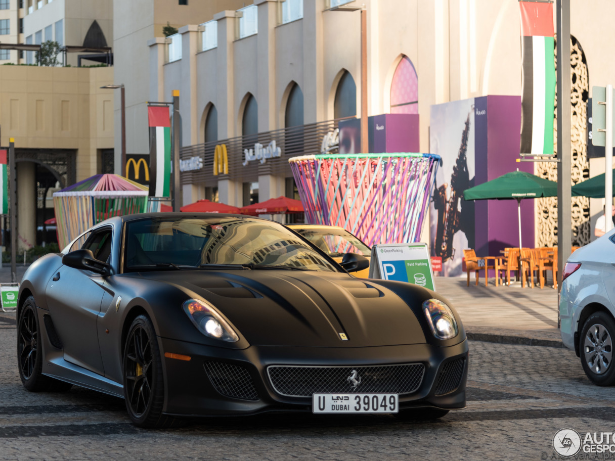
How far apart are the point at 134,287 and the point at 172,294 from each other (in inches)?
18.4

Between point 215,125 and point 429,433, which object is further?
point 215,125

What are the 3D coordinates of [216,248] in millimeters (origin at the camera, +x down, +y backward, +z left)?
(126, -7330, 639)

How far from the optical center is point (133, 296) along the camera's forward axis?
258 inches

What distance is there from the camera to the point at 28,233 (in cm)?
6812

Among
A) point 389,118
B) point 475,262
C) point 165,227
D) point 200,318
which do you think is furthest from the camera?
point 389,118

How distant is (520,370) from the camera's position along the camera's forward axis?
9961 mm

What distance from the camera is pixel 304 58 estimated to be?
36.3 m

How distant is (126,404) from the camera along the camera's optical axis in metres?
6.55

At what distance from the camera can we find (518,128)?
26.9 meters

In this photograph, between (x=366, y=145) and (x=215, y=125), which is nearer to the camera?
(x=366, y=145)

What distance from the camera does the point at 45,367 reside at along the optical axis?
7.98 metres

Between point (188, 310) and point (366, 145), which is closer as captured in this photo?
point (188, 310)

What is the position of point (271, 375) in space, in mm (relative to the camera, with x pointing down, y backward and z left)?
(819, -5902, 201)

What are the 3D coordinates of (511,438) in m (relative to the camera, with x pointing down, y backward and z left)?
(1.21, -6.12, -1.19)

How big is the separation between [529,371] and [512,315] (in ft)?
21.3

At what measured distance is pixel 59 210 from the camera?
30613 millimetres

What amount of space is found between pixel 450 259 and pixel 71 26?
165ft

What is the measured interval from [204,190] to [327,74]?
42.2ft

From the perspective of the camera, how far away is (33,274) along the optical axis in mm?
8445

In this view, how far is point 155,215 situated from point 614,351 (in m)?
3.93

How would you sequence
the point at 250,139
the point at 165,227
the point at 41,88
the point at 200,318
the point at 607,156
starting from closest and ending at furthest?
1. the point at 200,318
2. the point at 165,227
3. the point at 607,156
4. the point at 250,139
5. the point at 41,88

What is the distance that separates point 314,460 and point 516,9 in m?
23.6
